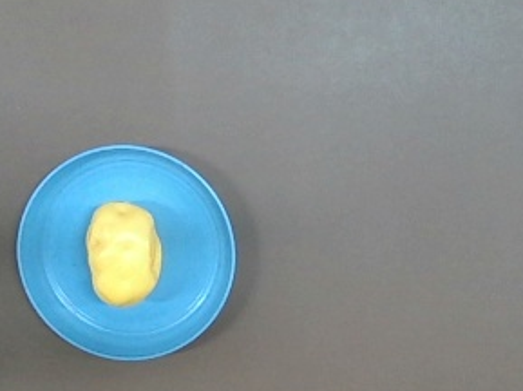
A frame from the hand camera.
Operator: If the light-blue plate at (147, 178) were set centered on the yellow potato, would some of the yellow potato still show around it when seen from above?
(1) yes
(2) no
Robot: (2)
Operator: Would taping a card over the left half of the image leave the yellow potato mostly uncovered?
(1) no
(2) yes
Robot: (1)
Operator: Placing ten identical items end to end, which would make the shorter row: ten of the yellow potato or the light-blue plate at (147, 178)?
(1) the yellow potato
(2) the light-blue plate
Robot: (1)
